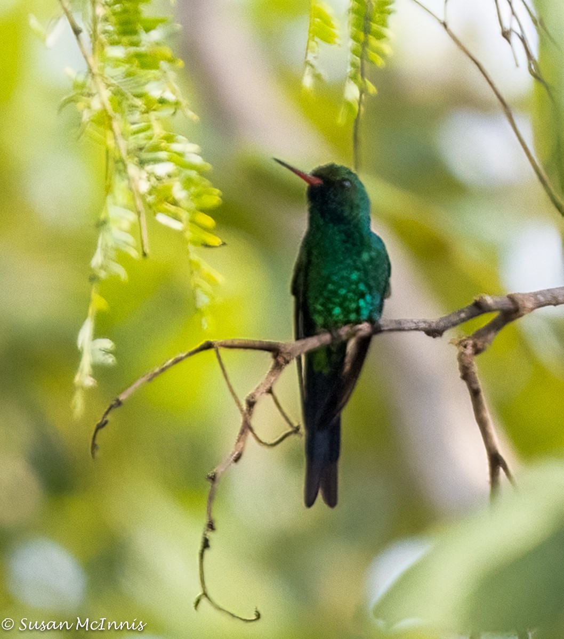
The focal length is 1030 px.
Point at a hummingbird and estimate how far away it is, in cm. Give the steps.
Position in the image: (330, 306)
Opposite edges: (323, 498), (343, 166)
Size in the image = √((343 − 323)² + (498 − 166)²) = 333 px
Actual size ≈ 9.1 cm
Distance from the camera = focal length × actual size ÷ size in the image = 1030 × 9.1 ÷ 333 = 28.1 cm
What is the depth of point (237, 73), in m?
0.34
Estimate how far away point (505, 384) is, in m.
0.30
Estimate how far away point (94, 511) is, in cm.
29.8
